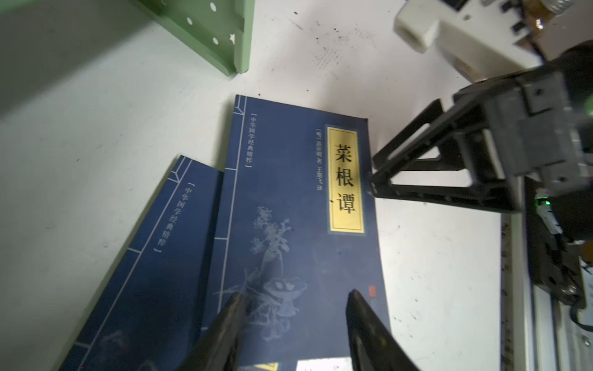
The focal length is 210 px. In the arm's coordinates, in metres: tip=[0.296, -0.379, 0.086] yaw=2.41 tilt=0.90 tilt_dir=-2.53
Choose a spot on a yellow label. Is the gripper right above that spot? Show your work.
Yellow label: at (346, 220)
Where the gripper would land: (273, 291)
Gap right in the picture ≈ 0.059 m
Gap up in the picture ≈ 0.049 m
Picture right, in the arm's axes = (cos(yaw), sin(yaw)) = (cos(2.41), sin(2.41)) = (-0.744, 0.668)
Picture up, in the arm's axes = (-sin(yaw), cos(yaw)) = (-0.668, -0.744)
Move = gap right × picture right + gap up × picture up = 0.059 × (-0.744, 0.668) + 0.049 × (-0.668, -0.744) = (-0.077, 0.003) m
Target = tip + move = (0.296, -0.379) + (-0.077, 0.003) = (0.219, -0.376) m
Distance to move = √((-0.077)² + 0.003²) = 0.077 m
Lined up (within 0.02 m)? 0.077 ≥ 0.02, so no
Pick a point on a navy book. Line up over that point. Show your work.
Navy book: at (140, 330)
Where the gripper would land: (273, 291)
Gap right in the picture ≈ -0.077 m
Gap up in the picture ≈ -0.018 m
Picture right, in the arm's axes = (cos(yaw), sin(yaw)) = (cos(2.41), sin(2.41)) = (-0.744, 0.668)
Picture up, in the arm's axes = (-sin(yaw), cos(yaw)) = (-0.668, -0.744)
Move = gap right × picture right + gap up × picture up = -0.077 × (-0.744, 0.668) + (-0.018) × (-0.668, -0.744) = (0.069, -0.038) m
Target = tip + move = (0.296, -0.379) + (0.069, -0.038) = (0.365, -0.417) m
Distance to move = √(0.069² + (-0.038)²) = 0.079 m
Lined up to begin with (within 0.02 m)? 0.079 ≥ 0.02, so no
